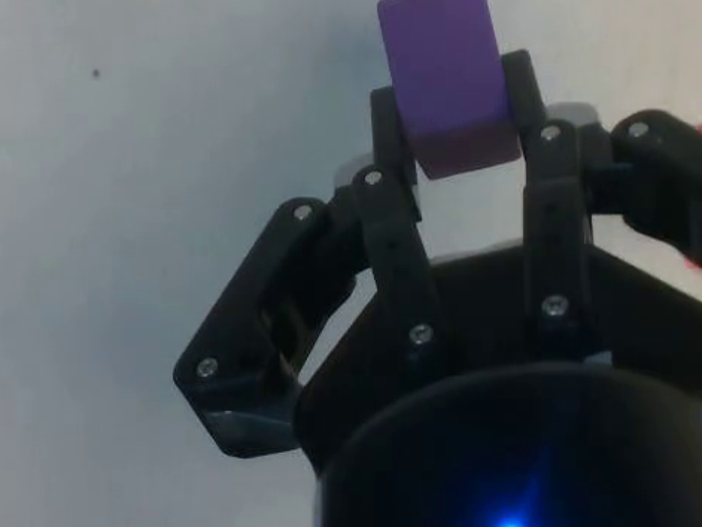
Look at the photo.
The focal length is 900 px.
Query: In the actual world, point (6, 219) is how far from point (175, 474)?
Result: About 17.4 centimeters apart.
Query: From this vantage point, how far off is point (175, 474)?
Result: Estimated at 49.7 centimeters.
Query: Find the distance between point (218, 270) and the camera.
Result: I'd estimate 40.9 centimeters.
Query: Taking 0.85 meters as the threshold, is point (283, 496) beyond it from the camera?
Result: no
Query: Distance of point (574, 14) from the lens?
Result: About 32.3 centimeters.
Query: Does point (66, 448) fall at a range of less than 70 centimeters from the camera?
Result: yes
